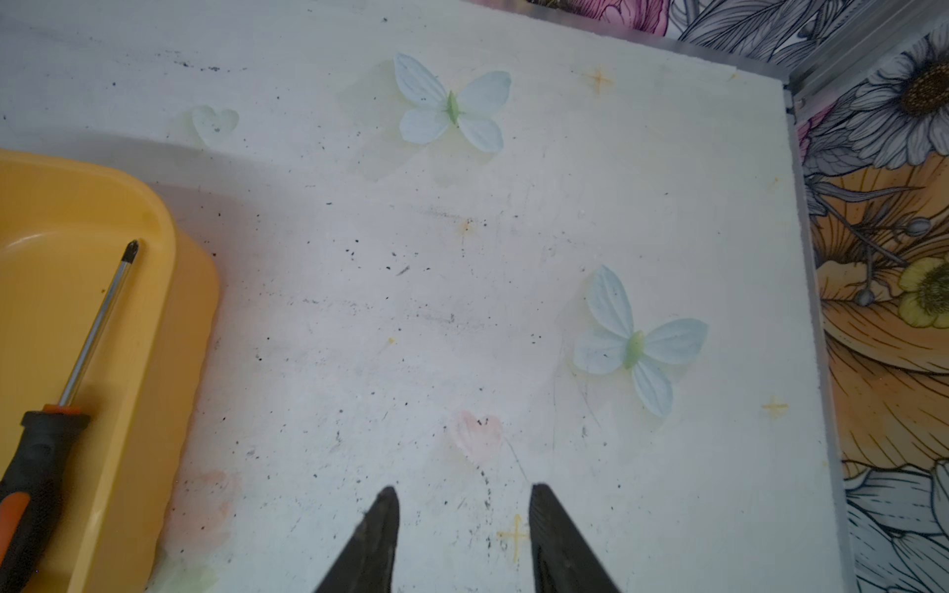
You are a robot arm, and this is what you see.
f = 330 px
* **Up/down (gripper camera) from the gripper's centerline to the shallow yellow-orange plastic bin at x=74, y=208:** Up
* **the shallow yellow-orange plastic bin offset left or right of the fingertips:** 24.8 centimeters to the left
* **the shallow yellow-orange plastic bin forward distance from tips along the gripper's pointing direction:** 14.7 centimeters
